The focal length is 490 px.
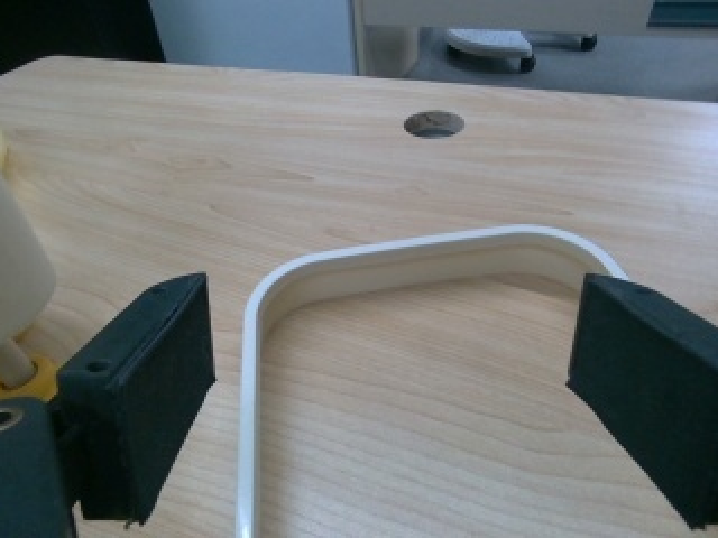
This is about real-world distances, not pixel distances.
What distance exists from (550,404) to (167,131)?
389 millimetres

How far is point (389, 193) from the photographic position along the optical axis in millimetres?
337

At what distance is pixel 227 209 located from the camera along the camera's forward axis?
33.8cm

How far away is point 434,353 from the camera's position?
234 millimetres

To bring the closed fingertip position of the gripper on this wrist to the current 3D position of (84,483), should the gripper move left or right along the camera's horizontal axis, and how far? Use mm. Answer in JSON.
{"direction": "left", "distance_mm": 44}

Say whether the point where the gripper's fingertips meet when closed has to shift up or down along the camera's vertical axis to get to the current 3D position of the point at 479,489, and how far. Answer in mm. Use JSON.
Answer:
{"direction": "down", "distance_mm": 76}

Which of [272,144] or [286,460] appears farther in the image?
[272,144]

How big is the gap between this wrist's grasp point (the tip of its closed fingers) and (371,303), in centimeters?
14.9

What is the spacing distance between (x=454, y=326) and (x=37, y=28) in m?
1.722

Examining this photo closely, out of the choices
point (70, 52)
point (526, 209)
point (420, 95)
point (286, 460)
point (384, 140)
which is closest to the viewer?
point (286, 460)

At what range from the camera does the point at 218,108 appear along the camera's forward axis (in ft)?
1.523

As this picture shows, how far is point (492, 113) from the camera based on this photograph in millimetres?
415

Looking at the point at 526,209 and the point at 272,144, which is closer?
the point at 526,209

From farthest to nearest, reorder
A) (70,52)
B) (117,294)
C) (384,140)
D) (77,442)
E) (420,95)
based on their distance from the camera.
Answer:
(70,52)
(420,95)
(384,140)
(117,294)
(77,442)

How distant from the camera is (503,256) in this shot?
25.8 centimetres

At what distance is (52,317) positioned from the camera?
0.273m

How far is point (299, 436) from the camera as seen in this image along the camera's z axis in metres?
0.208

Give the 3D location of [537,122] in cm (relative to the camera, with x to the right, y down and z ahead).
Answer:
(14.4, -11.9, 39.6)

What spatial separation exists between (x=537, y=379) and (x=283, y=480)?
0.118 meters

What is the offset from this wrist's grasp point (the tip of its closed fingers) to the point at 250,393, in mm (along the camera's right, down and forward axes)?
(-49, 40, 76)

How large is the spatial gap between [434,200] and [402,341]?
0.122 m

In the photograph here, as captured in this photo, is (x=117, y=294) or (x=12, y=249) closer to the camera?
(x=12, y=249)

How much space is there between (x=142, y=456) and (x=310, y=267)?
0.175m

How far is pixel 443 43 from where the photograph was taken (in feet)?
6.975

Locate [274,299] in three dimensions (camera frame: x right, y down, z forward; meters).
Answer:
(-0.042, 0.015, 0.240)

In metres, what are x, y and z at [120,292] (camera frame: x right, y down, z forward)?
(-0.141, 0.014, 0.283)

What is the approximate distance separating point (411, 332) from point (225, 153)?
241 mm
